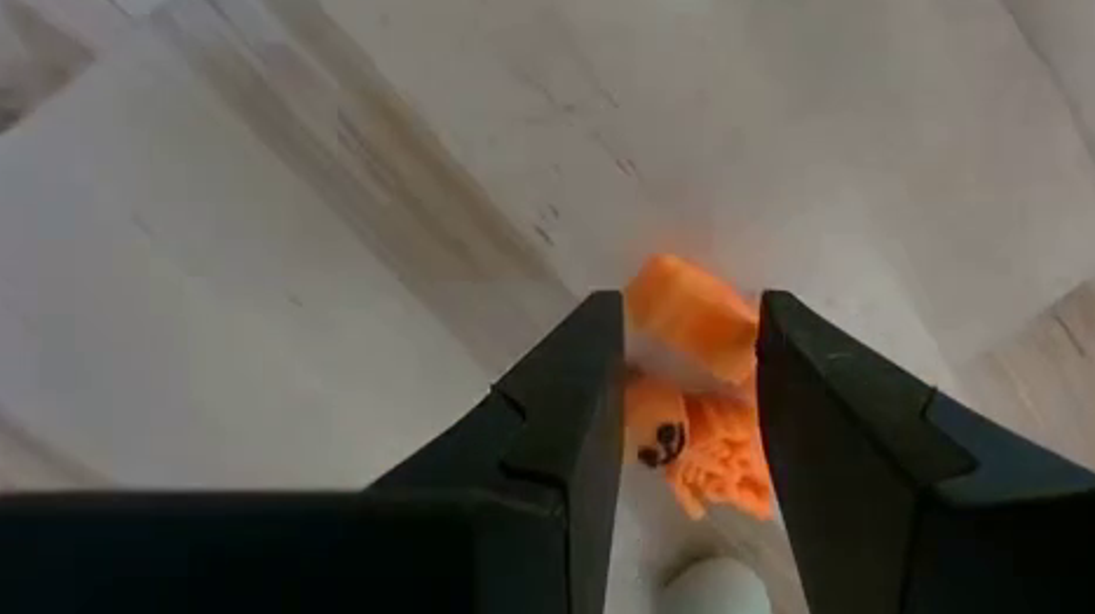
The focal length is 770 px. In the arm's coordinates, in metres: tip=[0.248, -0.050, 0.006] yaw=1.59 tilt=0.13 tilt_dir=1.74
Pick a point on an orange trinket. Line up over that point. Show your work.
Orange trinket: pixel (685, 340)
Spot straight below the gripper: (697, 312)
Offset right in the picture ≈ -0.002 m
Offset up in the picture ≈ -0.004 m
Picture right, in the arm's axes = (cos(yaw), sin(yaw)) = (cos(1.59), sin(1.59)) = (-0.019, 1.000)
Picture up, in the arm's axes = (-sin(yaw), cos(yaw)) = (-1.000, -0.019)
Move = offset right × picture right + offset up × picture up = -0.002 × (-0.019, 1.000) + (-0.004) × (-1.000, -0.019) = (0.004, -0.002) m
New position = tip + move = (0.248, -0.050) + (0.004, -0.002) = (0.252, -0.052) m
Length of the move = √(0.004² + (-0.002)²) = 0.004 m
Already lined up (within 0.02 m)? 0.004 < 0.02, so yes
